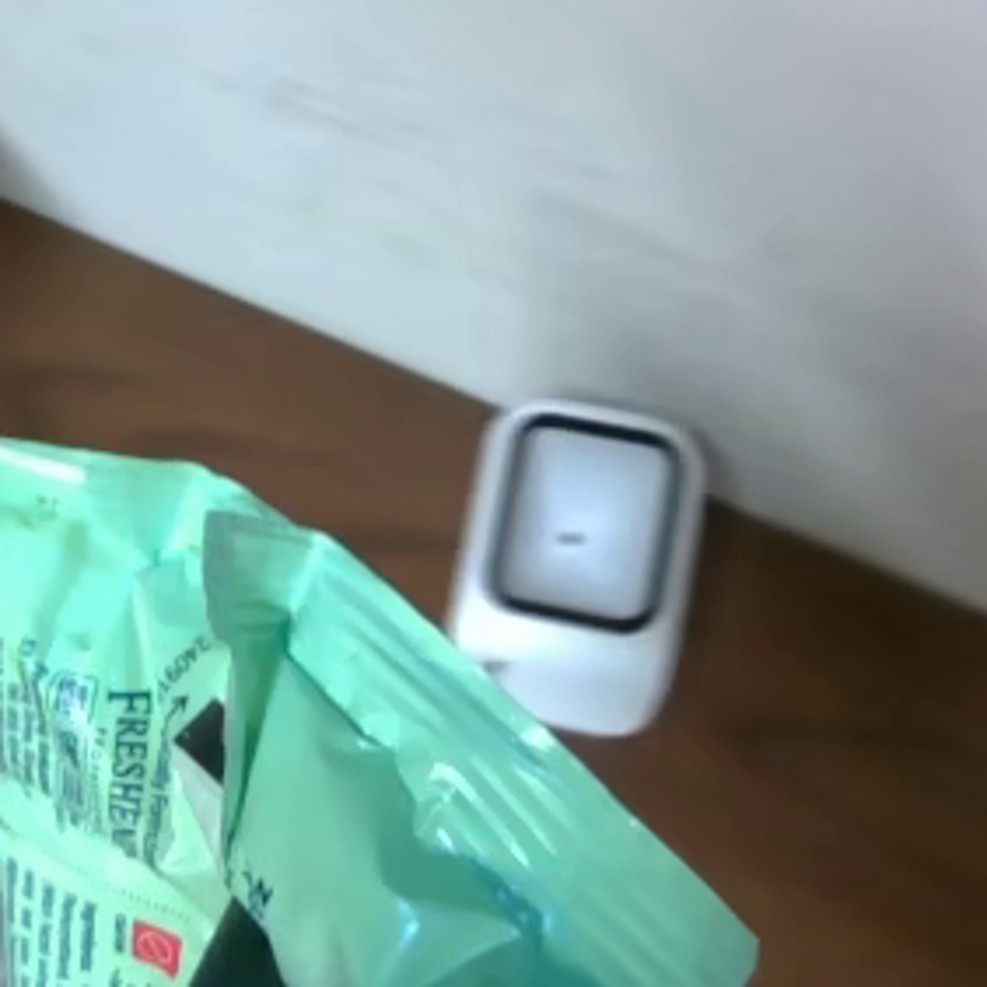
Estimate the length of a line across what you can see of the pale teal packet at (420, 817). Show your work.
Physical size ≈ 2.6 cm
Edges: (278, 960), (523, 715)
Size in the image = √((523 - 278)² + (960 - 715)²) = 346 px
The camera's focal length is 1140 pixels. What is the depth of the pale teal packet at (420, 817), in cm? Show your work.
Depth = focal length · physical size / size in the image = 1140 · 2.6 / 346 = 8.6 cm
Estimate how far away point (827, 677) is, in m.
0.508
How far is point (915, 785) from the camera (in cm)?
48.6
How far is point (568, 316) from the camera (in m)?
0.490
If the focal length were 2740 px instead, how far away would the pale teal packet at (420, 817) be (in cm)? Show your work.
Depth = focal length · physical size / size in the image = 2740 · 2.6 / 346 = 20.6 cm
